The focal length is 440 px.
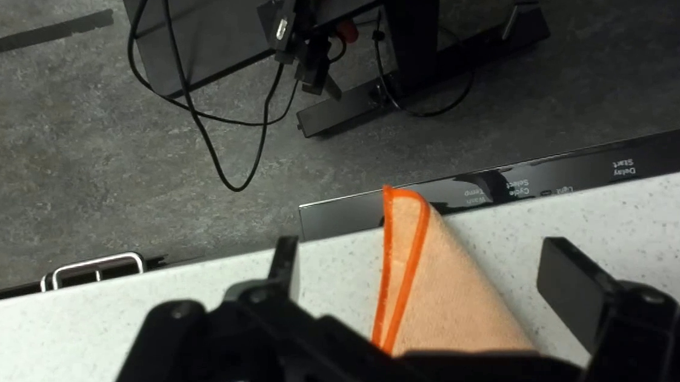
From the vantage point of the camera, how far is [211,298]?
0.972ft

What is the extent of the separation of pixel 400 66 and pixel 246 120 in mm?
528

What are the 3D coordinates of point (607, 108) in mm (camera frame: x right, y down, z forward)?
(624, -193, 1057)

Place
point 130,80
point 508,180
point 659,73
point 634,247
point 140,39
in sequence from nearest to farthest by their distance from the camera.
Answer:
point 634,247 < point 508,180 < point 140,39 < point 659,73 < point 130,80

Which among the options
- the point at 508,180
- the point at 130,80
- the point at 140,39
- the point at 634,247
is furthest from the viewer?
the point at 130,80

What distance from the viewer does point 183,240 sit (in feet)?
4.284

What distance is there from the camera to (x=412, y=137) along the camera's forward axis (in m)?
1.157

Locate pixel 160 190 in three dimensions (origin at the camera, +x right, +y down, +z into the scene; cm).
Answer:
(-53.4, -0.2, 131.2)

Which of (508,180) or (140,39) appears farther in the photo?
(140,39)

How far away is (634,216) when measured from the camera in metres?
0.248

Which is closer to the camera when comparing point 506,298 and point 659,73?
point 506,298

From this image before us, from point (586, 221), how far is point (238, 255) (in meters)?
0.212

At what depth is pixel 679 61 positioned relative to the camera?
102.8 cm

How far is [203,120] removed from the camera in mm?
1264

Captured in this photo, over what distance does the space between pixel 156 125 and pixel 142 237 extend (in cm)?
34.2

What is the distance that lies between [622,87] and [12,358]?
3.976ft

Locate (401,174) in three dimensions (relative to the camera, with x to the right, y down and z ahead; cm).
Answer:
(16.0, -4.3, 116.7)

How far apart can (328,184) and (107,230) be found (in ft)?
2.321

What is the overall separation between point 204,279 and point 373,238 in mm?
118

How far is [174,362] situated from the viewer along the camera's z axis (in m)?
0.090

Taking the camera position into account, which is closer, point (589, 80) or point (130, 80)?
point (589, 80)

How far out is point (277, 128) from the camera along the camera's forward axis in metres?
1.232

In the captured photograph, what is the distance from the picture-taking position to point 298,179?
1228 millimetres
